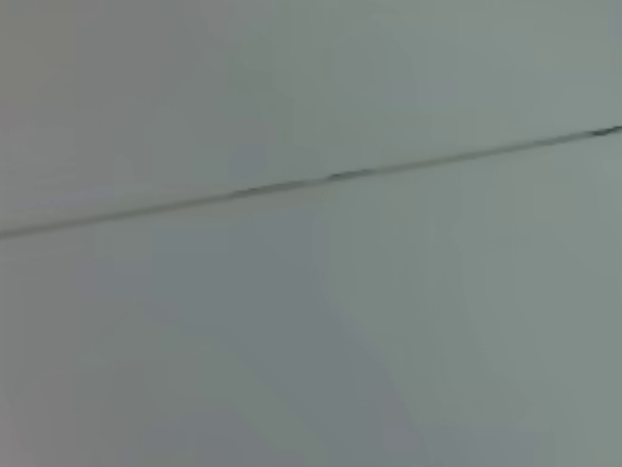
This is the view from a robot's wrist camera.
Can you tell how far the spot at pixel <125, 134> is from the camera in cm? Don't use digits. forty-two centimetres
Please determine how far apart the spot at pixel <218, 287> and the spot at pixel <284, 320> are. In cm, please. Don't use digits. two centimetres
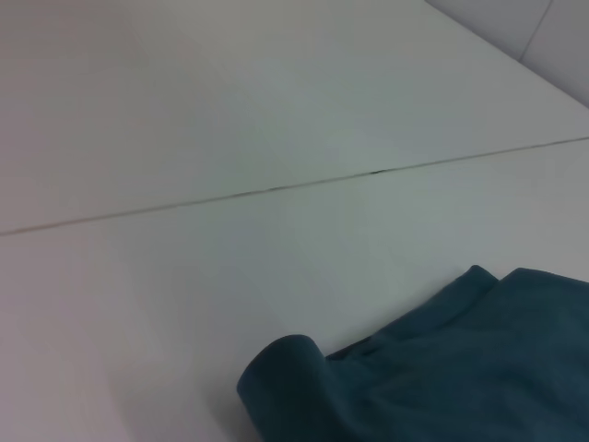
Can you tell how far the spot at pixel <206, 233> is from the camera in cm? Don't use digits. thirty-six centimetres
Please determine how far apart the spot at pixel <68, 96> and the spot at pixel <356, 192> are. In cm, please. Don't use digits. twenty-four centimetres
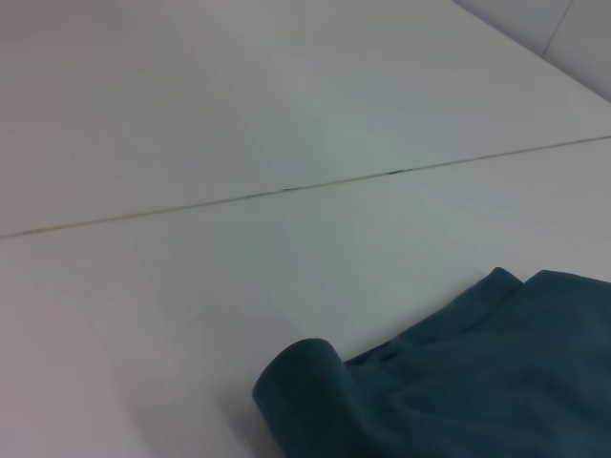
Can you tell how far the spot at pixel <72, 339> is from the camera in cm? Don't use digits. twenty-eight centimetres
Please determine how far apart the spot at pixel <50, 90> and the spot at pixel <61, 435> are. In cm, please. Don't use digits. twenty-nine centimetres
